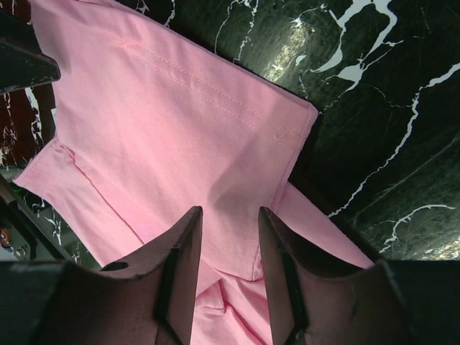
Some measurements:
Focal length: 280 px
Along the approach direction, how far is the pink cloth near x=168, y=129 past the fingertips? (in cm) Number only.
4.4
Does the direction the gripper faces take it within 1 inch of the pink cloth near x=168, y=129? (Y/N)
N
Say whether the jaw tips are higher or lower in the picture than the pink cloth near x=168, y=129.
lower
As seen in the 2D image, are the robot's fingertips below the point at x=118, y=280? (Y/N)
N
